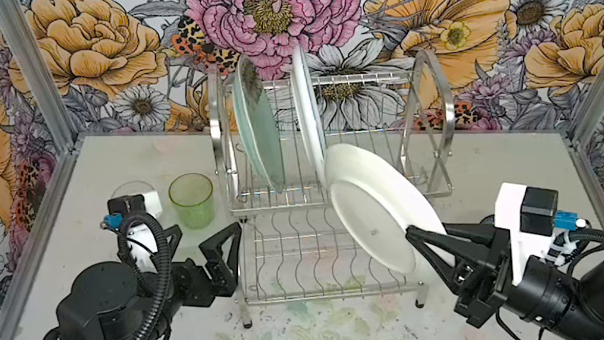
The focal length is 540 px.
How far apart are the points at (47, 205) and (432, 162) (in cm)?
84.7
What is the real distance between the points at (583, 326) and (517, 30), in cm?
75.1
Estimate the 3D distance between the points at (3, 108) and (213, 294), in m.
0.684
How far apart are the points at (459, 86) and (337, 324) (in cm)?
59.2
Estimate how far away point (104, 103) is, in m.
1.214
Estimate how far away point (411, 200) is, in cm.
52.5
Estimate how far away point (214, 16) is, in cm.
105.0
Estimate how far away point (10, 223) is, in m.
1.044
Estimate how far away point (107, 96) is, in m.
1.202
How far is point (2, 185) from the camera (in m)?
1.025
